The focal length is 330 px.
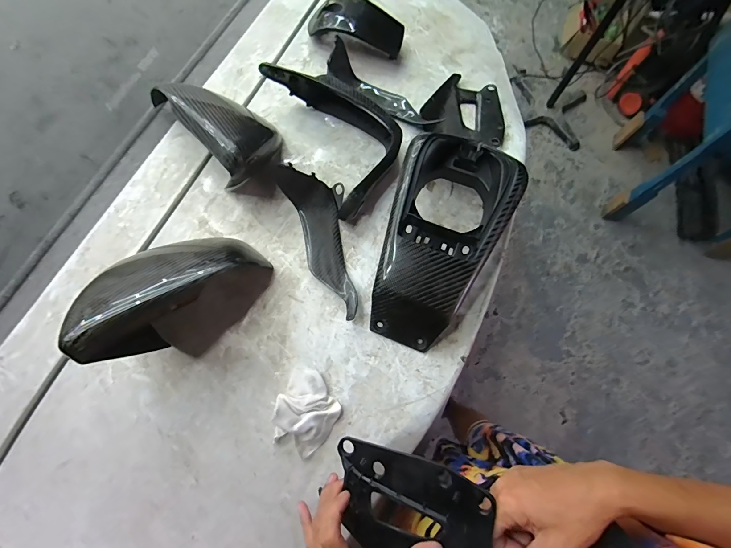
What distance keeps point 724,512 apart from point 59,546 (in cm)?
73.3

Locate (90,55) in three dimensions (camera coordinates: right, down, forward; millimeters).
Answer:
(-415, -331, 504)

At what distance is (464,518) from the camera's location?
31.2 cm

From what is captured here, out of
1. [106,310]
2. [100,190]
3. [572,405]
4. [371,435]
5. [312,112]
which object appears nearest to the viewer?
[106,310]

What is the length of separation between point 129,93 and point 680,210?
7.448 feet

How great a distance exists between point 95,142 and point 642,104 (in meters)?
2.497

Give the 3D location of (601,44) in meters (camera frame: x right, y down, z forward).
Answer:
(1.297, -1.266, 1.838)

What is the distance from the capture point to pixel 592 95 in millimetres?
1994

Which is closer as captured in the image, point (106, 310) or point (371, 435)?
point (106, 310)

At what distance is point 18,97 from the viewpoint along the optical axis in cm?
45.1

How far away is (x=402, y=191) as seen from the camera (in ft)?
1.481

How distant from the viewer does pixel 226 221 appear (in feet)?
1.671

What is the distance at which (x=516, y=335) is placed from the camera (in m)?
1.441

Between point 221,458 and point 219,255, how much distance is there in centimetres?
27.3

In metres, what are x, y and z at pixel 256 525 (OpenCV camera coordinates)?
(-0.147, 0.340, 0.450)

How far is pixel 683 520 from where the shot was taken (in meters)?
0.274

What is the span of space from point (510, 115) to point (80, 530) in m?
0.937

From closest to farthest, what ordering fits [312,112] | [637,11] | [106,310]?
[106,310], [312,112], [637,11]

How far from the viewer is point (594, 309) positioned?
1.516m

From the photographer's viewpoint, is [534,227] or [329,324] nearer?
[329,324]

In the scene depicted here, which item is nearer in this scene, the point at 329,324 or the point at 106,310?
the point at 106,310

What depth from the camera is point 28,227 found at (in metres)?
0.465

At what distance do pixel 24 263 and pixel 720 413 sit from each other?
223.1 cm
